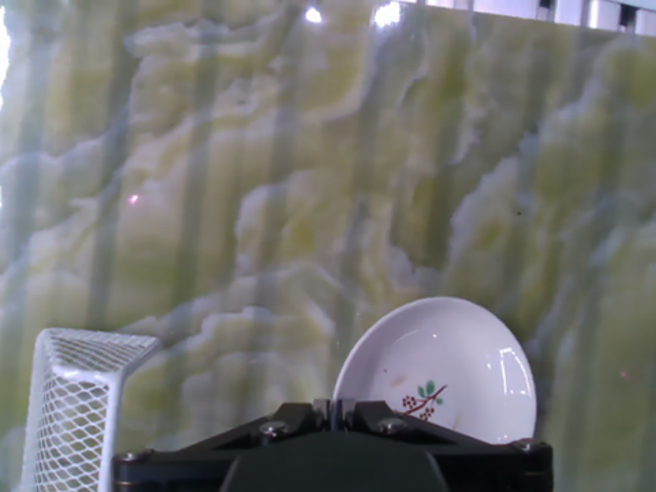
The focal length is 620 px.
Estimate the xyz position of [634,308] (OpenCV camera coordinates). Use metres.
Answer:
(0.151, 0.031, 0.301)

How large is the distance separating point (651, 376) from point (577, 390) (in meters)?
0.037

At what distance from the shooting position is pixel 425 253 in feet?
0.987

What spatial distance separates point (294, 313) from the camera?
30.3 centimetres

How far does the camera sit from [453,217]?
300 millimetres

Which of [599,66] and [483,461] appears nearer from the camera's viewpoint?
[483,461]

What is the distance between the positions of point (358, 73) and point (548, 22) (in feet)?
0.309

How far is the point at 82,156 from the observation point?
0.300 m

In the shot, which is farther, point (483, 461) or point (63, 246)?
point (63, 246)

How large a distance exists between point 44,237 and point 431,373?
196mm

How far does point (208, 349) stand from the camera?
30.5cm

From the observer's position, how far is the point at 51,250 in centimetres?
30.3

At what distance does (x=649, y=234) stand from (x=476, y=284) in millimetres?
88

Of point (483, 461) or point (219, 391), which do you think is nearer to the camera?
point (483, 461)

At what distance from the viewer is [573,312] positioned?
0.301 meters

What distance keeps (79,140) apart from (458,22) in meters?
0.190

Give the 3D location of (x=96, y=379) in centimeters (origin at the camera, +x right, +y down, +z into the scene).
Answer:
(-9.0, 5.2, 24.4)

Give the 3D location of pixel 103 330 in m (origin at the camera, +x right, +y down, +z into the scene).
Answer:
(-0.109, 0.041, 0.304)

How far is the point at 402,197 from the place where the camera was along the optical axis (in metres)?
0.300

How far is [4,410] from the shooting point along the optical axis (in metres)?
0.308

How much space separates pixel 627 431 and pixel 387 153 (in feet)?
0.596
